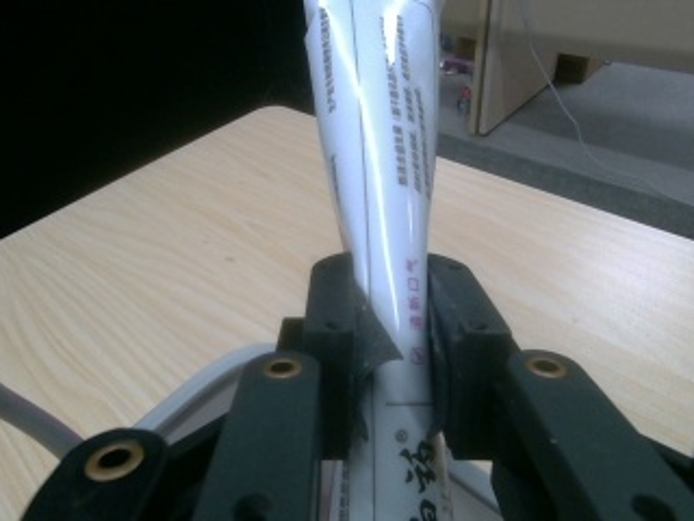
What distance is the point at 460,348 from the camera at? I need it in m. 0.076 m
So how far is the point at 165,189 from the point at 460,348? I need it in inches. 15.9 in
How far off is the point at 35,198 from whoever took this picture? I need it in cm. 46.6 cm
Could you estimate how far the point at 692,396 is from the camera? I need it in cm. 24.0 cm
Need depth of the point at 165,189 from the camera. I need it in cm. 42.6 cm
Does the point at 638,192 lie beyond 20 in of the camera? yep
